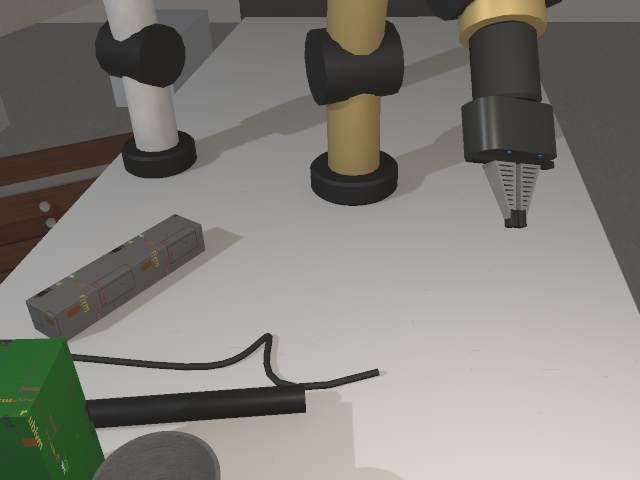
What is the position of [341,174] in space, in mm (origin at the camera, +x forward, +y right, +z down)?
(893, 29, -90)

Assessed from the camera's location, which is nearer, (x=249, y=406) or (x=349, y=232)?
(x=249, y=406)

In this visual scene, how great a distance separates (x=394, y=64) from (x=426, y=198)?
19.2 centimetres

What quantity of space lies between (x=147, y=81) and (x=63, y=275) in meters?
0.297

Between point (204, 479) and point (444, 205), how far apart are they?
0.548 meters

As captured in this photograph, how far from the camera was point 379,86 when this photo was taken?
823 millimetres

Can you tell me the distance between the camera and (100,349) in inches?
26.08

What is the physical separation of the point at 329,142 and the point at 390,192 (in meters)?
0.108

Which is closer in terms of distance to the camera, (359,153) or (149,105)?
(359,153)

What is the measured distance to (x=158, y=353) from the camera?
0.654m

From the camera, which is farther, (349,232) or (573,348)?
(349,232)

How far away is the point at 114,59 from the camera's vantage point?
0.905 metres

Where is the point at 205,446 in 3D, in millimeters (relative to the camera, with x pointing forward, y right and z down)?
(422, -74, 133)

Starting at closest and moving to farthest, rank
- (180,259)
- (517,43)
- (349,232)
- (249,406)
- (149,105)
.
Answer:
(517,43) → (249,406) → (180,259) → (349,232) → (149,105)

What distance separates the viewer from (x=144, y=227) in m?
0.862

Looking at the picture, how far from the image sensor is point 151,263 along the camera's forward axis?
740 mm

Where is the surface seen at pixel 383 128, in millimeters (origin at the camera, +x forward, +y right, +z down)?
(1108, 108, -189)

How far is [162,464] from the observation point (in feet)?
1.450

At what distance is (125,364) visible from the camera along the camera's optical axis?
25.08 inches

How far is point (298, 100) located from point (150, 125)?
1.181ft

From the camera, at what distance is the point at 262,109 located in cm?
120.3

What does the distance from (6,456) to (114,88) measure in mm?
3286

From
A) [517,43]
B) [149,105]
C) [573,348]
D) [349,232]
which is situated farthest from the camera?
[149,105]
